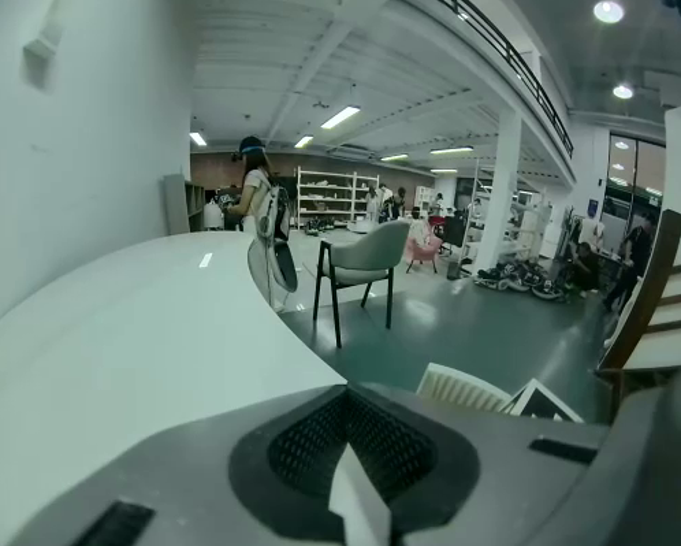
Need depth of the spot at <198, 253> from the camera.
0.45 meters
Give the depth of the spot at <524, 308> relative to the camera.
1.81 meters
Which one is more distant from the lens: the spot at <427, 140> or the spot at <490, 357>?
the spot at <427, 140>
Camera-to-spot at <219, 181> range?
4.72 meters
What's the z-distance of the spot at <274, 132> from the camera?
4.07 meters
